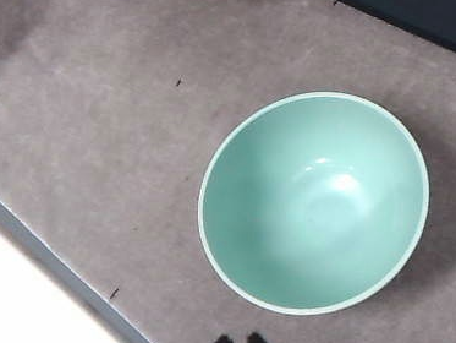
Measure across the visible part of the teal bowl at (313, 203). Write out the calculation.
True size ≈ 12.4 cm
Opposite edges: (230, 286), (396, 119)
Size in pixels = √((396 − 230)² + (286 − 119)²) = 235 px
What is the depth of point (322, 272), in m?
0.31
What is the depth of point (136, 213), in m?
0.38
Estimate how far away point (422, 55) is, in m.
0.34
